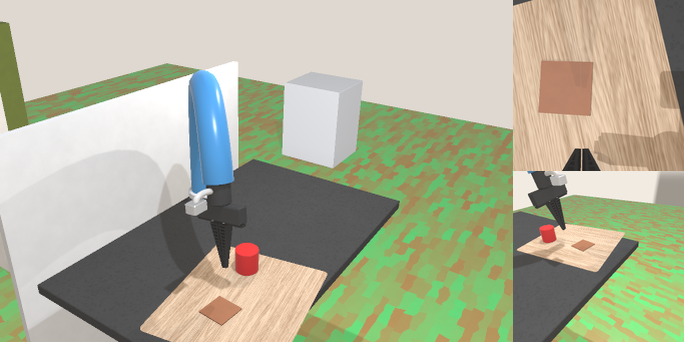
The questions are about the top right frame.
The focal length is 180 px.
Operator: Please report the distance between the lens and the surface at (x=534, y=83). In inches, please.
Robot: 9.6 in.
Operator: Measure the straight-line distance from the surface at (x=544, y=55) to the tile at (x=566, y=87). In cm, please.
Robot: 5.5 cm.
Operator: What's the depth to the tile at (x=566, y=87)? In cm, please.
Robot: 23.8 cm.
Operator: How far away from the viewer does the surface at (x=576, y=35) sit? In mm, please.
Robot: 242 mm.
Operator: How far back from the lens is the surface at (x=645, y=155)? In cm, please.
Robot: 23.0 cm.
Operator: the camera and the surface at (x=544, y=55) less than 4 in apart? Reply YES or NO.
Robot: NO.
